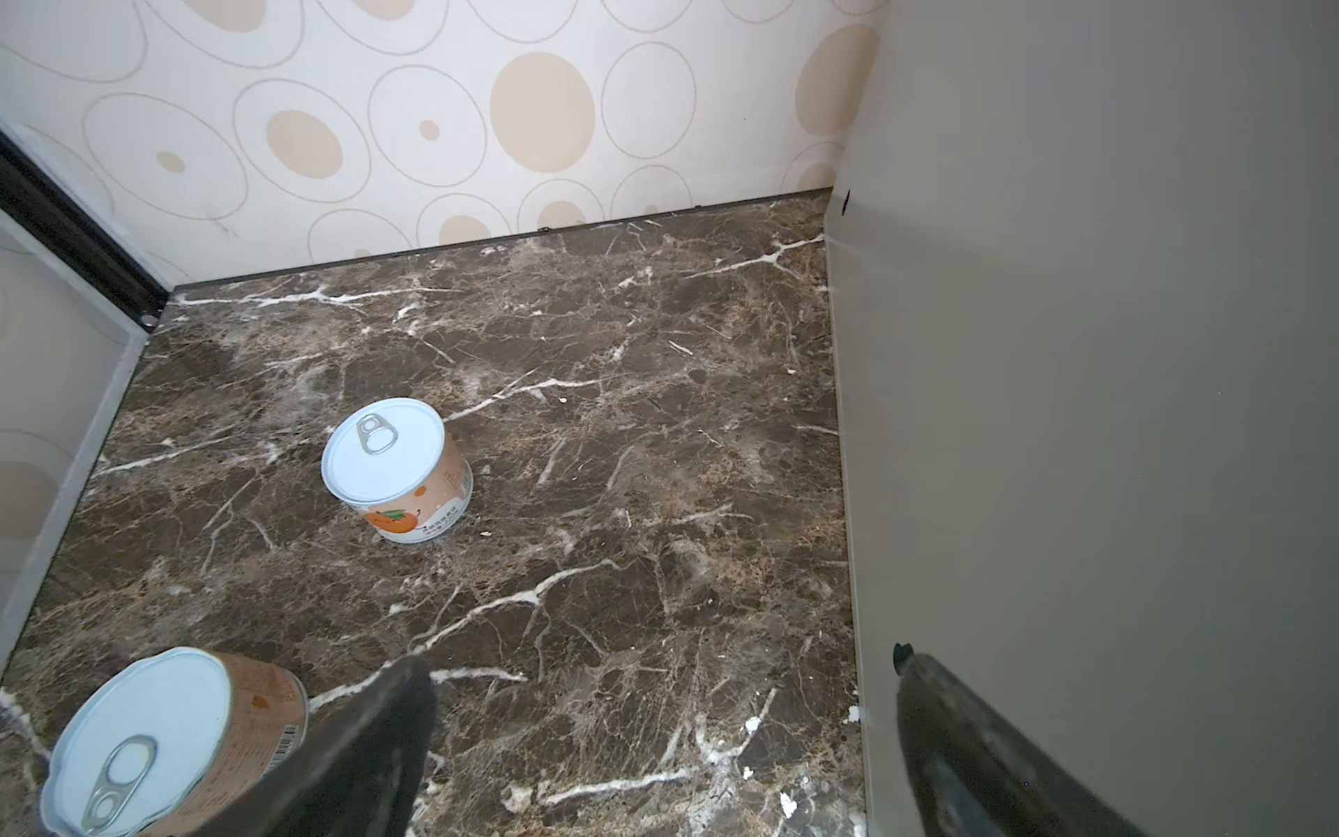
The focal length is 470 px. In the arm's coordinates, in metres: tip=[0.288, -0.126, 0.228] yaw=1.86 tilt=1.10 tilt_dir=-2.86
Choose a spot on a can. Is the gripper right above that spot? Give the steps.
Can: pixel (392, 463)
Spot straight below the gripper: (651, 754)
Gap right in the picture ≈ -0.168 m
Gap up in the picture ≈ 0.145 m
Picture right, in the arm's axes = (cos(yaw), sin(yaw)) = (cos(1.86), sin(1.86)) = (-0.285, 0.958)
Picture up, in the arm's axes = (-sin(yaw), cos(yaw)) = (-0.958, -0.285)
Move = gap right × picture right + gap up × picture up = -0.168 × (-0.285, 0.958) + 0.145 × (-0.958, -0.285) = (-0.091, -0.202) m
Goal = tip + move = (0.288, -0.126) + (-0.091, -0.202) = (0.197, -0.328) m
Distance to move = √((-0.091)² + (-0.202)²) = 0.222 m
Lined up (within 0.02 m)? 0.222 ≥ 0.02, so no
